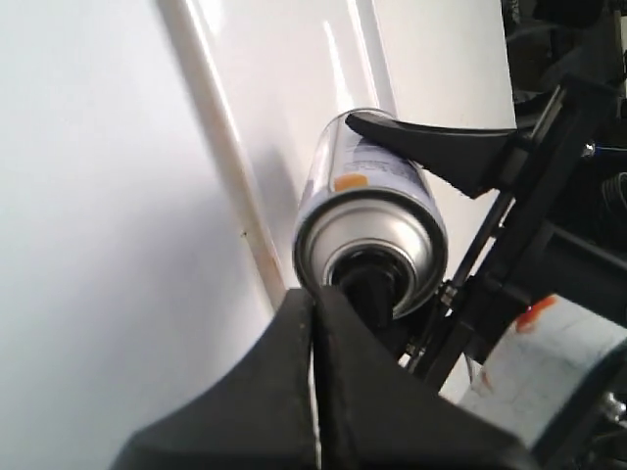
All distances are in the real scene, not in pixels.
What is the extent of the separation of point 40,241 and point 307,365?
171 mm

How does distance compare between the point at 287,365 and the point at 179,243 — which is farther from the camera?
the point at 179,243

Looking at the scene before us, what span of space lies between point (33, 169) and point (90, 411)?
0.112 m

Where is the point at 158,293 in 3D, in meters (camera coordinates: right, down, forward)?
(-0.079, 0.041, 0.250)

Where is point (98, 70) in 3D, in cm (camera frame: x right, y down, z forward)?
(-10.0, -6.7, 22.9)

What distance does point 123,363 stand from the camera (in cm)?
23.6

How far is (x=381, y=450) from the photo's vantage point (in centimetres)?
5.3

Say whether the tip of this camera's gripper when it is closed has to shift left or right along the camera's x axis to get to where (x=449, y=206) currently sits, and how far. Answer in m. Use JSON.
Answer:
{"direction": "right", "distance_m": 0.156}

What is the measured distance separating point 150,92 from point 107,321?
116 millimetres

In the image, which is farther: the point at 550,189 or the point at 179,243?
the point at 179,243

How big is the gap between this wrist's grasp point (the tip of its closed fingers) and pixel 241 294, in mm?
181

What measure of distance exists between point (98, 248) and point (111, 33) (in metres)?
0.103

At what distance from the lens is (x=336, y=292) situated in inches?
4.48

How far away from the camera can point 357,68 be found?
398mm

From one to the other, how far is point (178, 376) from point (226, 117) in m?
0.145

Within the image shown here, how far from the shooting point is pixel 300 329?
0.094m

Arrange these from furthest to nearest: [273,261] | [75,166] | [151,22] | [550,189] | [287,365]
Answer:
[273,261] > [151,22] > [75,166] > [550,189] > [287,365]

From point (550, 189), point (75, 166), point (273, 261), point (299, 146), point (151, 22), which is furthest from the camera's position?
point (299, 146)

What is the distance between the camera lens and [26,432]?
7.94 inches

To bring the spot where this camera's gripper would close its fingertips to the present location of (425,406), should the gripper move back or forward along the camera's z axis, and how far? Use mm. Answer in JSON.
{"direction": "back", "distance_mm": 52}

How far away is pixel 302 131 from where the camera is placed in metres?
0.336

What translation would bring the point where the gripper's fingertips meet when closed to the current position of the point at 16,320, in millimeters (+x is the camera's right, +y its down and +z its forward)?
(-123, 12, 80)

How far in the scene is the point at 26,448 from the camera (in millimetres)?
201

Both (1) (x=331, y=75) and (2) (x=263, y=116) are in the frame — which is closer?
(2) (x=263, y=116)

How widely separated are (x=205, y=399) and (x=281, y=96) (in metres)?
0.274

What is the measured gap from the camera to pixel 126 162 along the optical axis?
0.786 ft

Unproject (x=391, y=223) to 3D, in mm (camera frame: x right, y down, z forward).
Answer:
(27, 4, 166)
